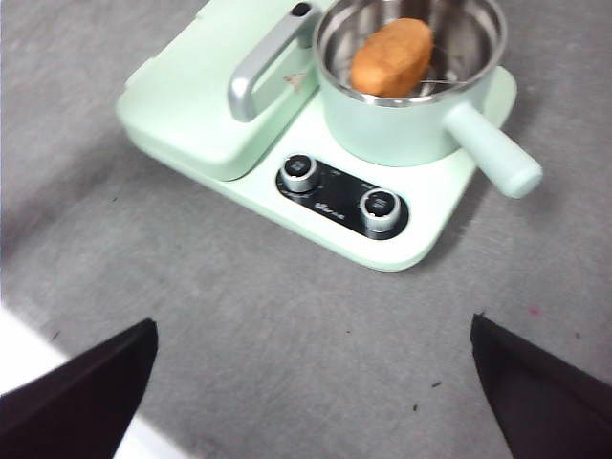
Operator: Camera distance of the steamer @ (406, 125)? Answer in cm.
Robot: 35 cm
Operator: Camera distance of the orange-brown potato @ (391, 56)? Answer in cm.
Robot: 35 cm
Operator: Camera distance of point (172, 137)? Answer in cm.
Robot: 41 cm
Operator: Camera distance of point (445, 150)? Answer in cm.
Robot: 39 cm
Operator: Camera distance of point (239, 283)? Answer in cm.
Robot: 42 cm
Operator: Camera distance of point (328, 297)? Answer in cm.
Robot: 41 cm
